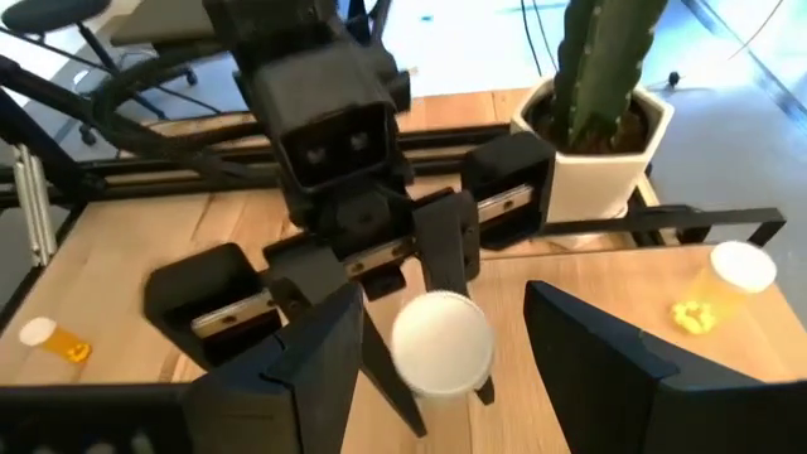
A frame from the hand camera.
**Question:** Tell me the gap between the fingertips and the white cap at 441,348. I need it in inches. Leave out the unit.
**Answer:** 0.5

